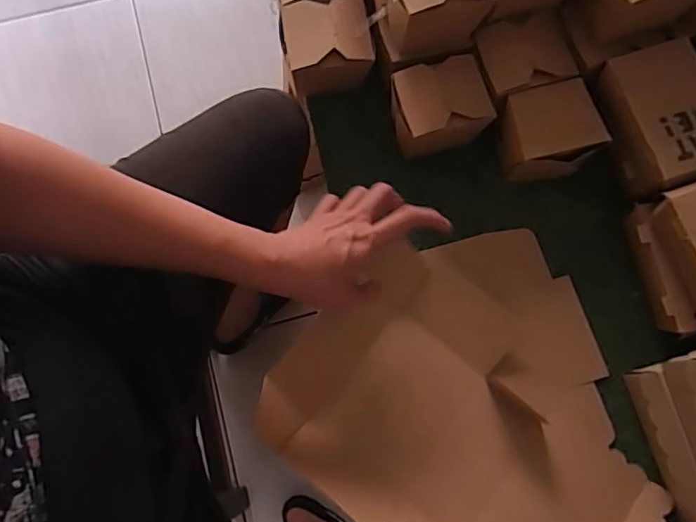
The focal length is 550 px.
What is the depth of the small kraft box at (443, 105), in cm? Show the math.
Opposite edges: (392, 117), (488, 93)
Physical span ≈ 11.4 cm
Span in the image = √((488 - 392)² + (117 - 93)²) = 99 px
Distance from the camera = focal length × physical span / span in the image = 550 × 11.4 / 99 = 63.3 cm
